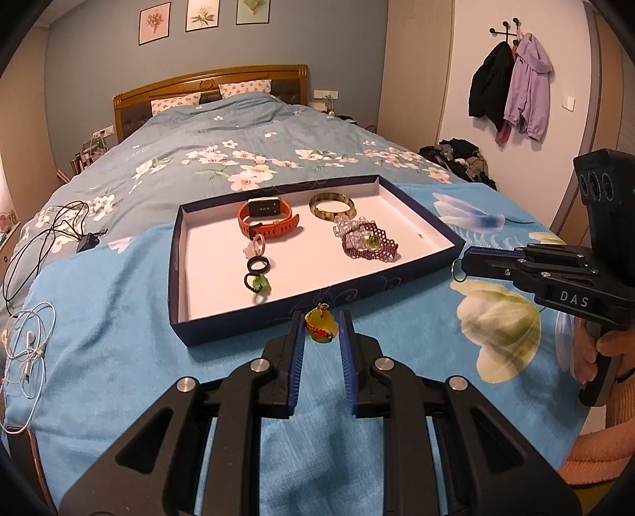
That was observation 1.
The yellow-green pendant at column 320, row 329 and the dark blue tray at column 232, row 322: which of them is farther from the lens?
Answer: The dark blue tray.
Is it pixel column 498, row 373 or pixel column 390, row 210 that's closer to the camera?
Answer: Pixel column 498, row 373 is closest.
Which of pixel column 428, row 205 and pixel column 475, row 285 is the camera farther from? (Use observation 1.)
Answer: Pixel column 428, row 205, by depth.
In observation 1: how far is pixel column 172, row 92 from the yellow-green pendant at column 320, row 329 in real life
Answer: Around 228.1 centimetres, point to point.
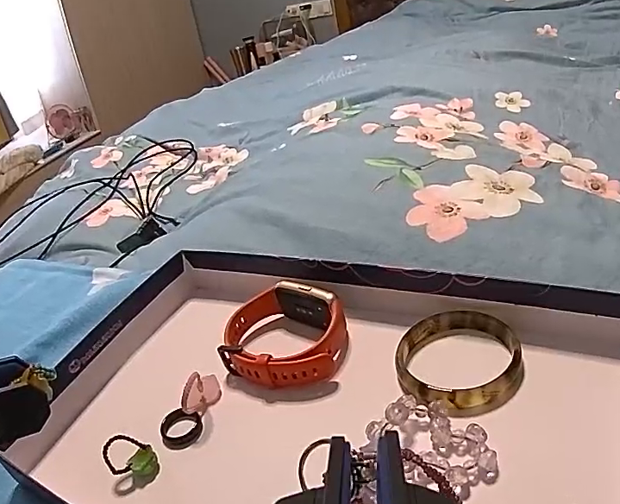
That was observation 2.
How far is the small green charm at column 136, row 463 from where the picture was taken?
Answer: Depth: 22.9 centimetres.
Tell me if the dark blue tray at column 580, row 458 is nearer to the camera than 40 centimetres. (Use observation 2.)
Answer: yes
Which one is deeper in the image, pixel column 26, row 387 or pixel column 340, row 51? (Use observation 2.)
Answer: I'd go with pixel column 340, row 51.
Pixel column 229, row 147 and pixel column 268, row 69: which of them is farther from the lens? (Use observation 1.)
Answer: My answer is pixel column 268, row 69.
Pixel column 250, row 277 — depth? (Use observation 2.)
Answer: Somewhere near 33.5 centimetres.
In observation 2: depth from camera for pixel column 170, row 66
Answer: 272.9 centimetres, roughly.
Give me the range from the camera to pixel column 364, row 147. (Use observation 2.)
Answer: 63.2 centimetres.
